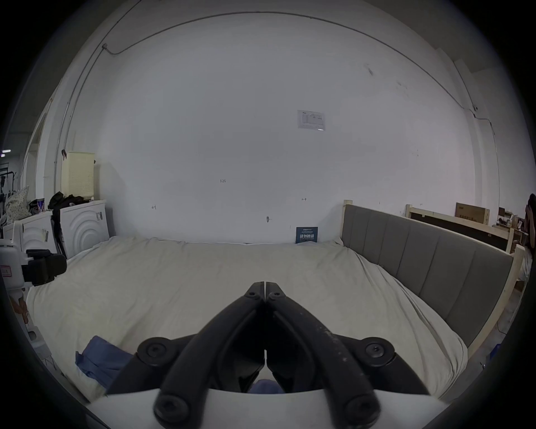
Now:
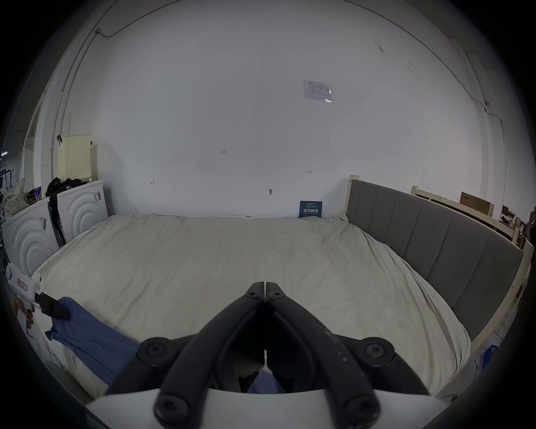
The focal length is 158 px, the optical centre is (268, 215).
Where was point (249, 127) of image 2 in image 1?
[247, 157]
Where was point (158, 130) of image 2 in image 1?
[161, 156]
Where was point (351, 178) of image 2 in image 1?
[344, 203]
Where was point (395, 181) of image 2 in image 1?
[388, 202]
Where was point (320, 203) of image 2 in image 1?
[315, 228]
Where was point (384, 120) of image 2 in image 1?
[375, 143]
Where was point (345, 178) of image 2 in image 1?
[339, 203]
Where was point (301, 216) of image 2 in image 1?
[297, 242]
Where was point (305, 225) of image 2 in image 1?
[302, 250]
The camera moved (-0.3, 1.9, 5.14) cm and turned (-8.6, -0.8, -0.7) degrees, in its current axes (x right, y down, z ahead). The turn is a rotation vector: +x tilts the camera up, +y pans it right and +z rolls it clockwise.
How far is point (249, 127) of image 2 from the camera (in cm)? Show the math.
In image 1: (247, 157)
Lens distortion: too large to triangulate
Depth by eye: about 98.6 cm
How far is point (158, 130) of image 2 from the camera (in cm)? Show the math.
In image 1: (161, 156)
Lens distortion: too large to triangulate
Depth by eye: about 94.6 cm
